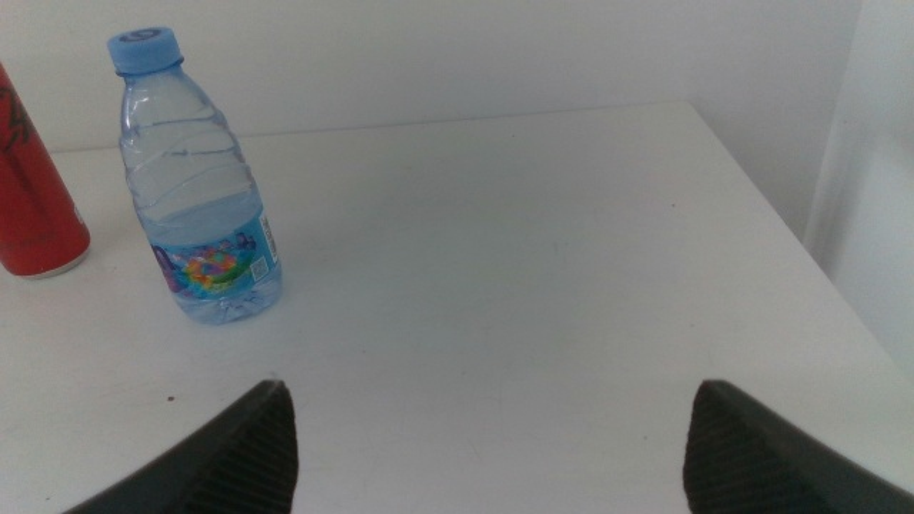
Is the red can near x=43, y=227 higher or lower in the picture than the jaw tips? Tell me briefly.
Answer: The red can near x=43, y=227 is higher in the picture.
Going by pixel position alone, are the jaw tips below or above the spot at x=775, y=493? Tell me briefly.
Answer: The jaw tips appear above the spot at x=775, y=493 in the picture.
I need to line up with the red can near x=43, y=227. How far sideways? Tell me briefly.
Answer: 28.0 centimetres left or so.
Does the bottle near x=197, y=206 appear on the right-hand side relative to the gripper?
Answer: No.
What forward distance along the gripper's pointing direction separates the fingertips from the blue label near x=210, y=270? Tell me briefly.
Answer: Something like 23.1 centimetres.
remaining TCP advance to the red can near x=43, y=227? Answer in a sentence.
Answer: The red can near x=43, y=227 is 30.6 centimetres ahead.
